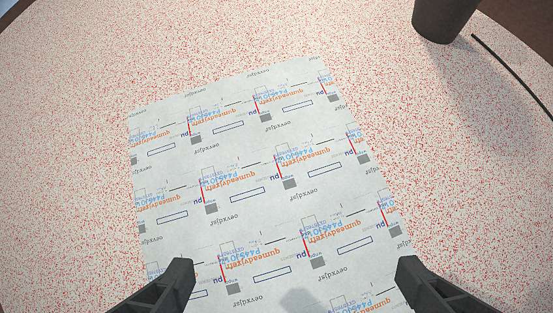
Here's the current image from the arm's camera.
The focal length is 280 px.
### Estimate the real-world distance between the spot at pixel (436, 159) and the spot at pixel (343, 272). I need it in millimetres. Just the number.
130

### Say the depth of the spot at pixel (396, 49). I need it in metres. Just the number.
0.285

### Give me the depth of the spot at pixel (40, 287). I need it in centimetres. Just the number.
19.5

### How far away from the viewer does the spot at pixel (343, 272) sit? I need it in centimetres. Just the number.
19.6

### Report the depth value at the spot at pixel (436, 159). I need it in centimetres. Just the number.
22.9

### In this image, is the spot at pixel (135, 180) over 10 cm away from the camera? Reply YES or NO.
YES

